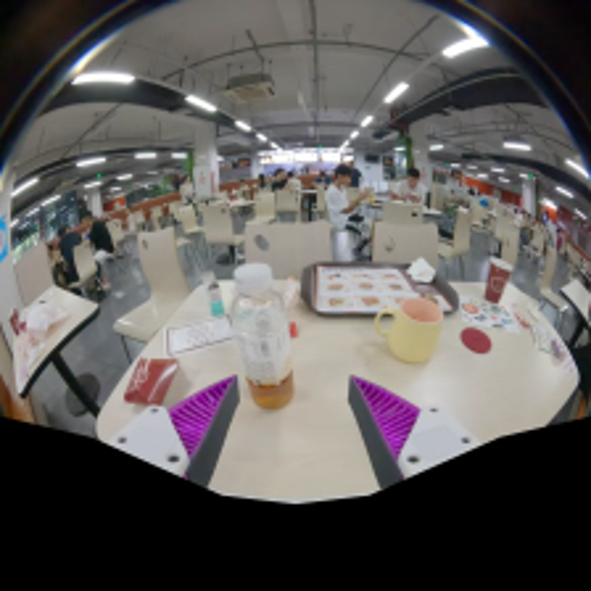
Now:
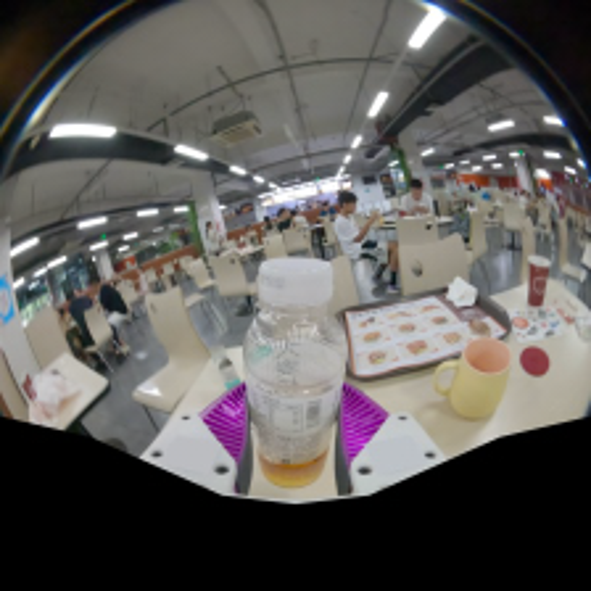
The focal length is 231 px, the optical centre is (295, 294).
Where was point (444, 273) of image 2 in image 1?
[413, 254]
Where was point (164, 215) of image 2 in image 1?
[162, 159]
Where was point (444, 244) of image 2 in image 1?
[419, 229]
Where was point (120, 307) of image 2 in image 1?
[106, 245]
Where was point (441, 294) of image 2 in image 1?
[404, 268]
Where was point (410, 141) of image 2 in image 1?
[421, 132]
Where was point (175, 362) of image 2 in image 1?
[156, 297]
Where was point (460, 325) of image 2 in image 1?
[412, 294]
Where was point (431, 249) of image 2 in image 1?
[405, 230]
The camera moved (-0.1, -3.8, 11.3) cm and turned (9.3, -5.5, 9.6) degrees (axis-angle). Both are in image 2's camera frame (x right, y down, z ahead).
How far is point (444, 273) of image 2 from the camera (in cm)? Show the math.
In image 1: (413, 254)
Lens distortion: too large to triangulate
Depth by eye ≈ 73.3 cm
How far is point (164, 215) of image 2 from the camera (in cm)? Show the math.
In image 1: (162, 159)
Lens distortion: too large to triangulate
Depth by eye ≈ 692.4 cm
